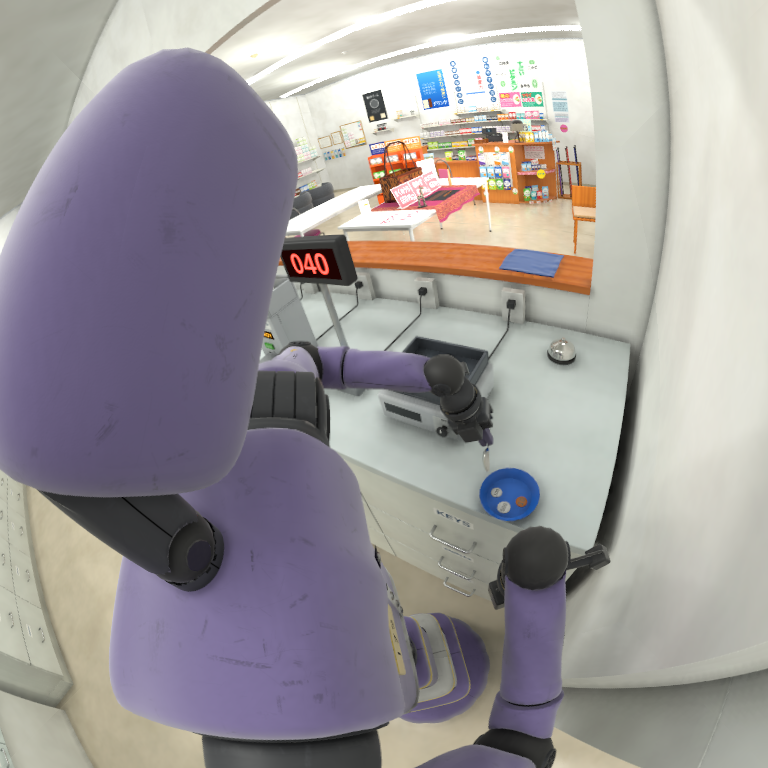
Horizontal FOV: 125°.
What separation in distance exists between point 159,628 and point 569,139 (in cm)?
746.6

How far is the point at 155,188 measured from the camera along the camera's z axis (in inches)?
2.48

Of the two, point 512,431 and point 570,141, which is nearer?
point 512,431

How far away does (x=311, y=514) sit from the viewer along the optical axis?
0.166m

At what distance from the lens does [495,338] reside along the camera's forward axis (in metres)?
1.013

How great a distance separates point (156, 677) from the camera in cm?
9.3

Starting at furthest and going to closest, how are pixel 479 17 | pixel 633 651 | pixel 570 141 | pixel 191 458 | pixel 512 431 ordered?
pixel 570 141
pixel 479 17
pixel 512 431
pixel 633 651
pixel 191 458

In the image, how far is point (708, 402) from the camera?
0.856 feet

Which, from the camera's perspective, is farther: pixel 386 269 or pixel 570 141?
pixel 570 141

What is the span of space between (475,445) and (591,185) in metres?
6.965

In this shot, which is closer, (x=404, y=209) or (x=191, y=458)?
(x=191, y=458)

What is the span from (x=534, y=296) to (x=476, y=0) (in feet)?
13.773

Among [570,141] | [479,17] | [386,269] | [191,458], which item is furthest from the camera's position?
[570,141]

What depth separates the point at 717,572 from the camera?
0.139 meters

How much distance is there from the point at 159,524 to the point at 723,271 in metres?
0.516

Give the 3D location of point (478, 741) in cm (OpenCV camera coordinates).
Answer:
(9.2, 34.9, 20.6)

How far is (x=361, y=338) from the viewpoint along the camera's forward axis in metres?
1.166

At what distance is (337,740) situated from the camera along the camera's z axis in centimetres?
9.9

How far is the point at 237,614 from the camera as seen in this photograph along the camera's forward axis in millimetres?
116

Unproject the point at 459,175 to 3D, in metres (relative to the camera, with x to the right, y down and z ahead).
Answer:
(1.264, -3.490, 5.077)

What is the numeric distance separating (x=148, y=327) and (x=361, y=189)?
495.0 cm

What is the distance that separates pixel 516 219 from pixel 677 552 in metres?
4.880

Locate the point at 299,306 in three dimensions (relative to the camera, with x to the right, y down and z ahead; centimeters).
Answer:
(-26.6, -24.4, 106.7)
